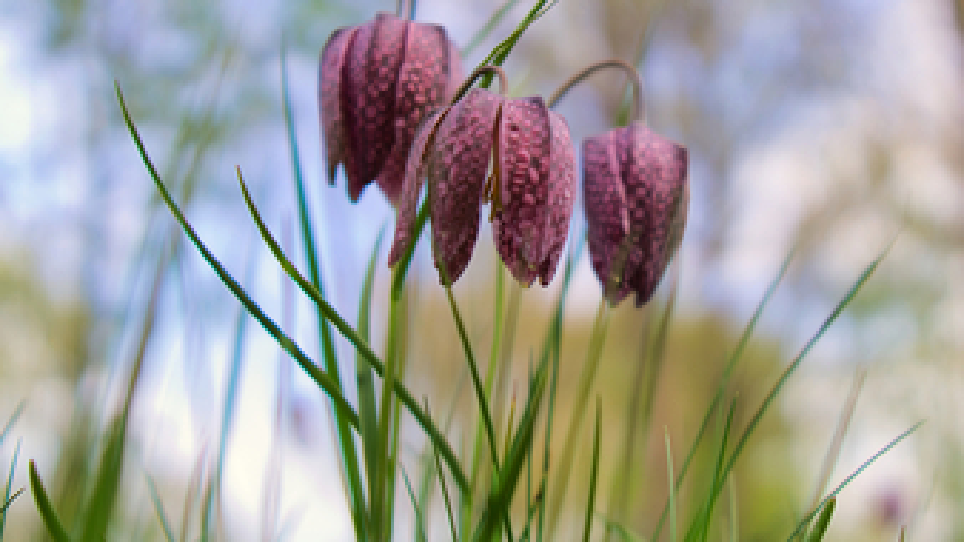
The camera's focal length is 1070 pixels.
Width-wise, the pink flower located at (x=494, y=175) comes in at 0.033 m.
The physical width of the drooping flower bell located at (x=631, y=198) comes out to 0.023 m.
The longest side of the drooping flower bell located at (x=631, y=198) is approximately 0.053 m.
